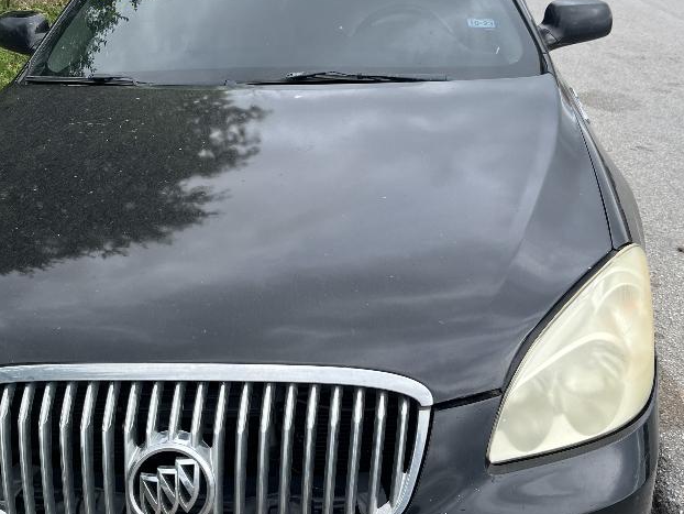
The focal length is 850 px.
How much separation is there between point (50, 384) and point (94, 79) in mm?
1429

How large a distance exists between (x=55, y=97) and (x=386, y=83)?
3.31 ft

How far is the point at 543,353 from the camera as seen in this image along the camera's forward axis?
1.63m

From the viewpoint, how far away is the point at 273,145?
84.8 inches

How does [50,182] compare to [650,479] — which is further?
[50,182]

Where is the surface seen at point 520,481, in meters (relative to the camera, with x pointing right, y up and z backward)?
(0.32, -0.40, -1.57)

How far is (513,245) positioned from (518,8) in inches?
58.4

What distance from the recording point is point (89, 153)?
216cm

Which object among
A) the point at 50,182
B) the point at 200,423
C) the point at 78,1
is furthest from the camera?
the point at 78,1

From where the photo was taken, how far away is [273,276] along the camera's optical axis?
1667 mm

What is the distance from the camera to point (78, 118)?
2393mm

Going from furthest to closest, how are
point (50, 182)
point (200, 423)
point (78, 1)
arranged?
point (78, 1) > point (50, 182) > point (200, 423)

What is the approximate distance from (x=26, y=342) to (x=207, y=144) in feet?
2.60

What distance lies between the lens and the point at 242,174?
2028 mm

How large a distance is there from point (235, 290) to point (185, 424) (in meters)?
0.28

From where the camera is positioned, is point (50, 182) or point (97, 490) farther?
point (50, 182)

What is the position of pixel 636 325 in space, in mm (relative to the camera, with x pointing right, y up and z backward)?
(598, -138, -1765)

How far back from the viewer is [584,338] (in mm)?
1679

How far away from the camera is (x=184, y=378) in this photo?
149cm

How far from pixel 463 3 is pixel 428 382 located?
182 centimetres

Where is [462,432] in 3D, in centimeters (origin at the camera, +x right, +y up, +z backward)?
(21, -31, -154)

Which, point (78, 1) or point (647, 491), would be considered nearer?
point (647, 491)

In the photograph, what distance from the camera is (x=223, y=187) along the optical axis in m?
1.97
